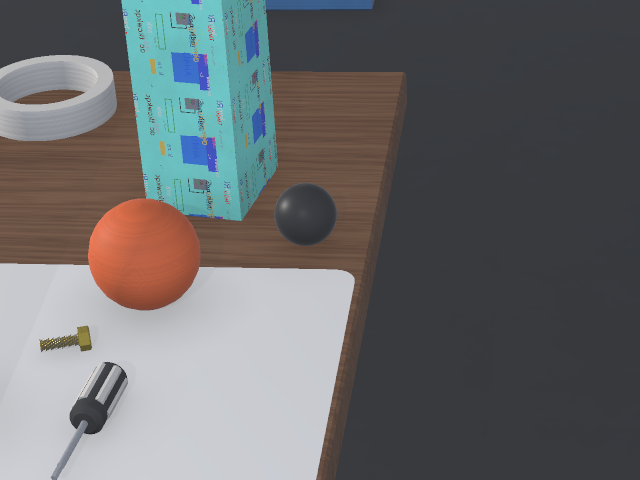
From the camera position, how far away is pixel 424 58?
110.40 inches

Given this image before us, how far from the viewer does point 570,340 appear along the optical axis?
6.711 ft

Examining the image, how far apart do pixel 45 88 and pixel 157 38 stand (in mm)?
268

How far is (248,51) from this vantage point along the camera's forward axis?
104.6 centimetres

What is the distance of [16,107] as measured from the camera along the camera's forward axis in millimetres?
1182

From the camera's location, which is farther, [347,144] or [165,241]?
[347,144]

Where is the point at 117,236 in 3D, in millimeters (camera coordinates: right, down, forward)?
(-117, -2, 942)

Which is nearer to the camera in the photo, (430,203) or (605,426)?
(605,426)

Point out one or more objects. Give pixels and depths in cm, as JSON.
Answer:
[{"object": "ball", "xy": [305, 214], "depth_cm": 101.1}]

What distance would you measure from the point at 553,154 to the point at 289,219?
1.513 metres

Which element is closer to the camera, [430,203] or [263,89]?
[263,89]

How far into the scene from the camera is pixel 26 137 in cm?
118.6

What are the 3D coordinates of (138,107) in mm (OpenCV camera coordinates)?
(-117, -85, 1046)

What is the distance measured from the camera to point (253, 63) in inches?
41.63

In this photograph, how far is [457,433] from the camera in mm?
1895

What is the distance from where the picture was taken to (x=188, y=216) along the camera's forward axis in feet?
3.536

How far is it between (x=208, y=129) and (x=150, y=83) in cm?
4.7

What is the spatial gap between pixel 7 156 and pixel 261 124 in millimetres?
203
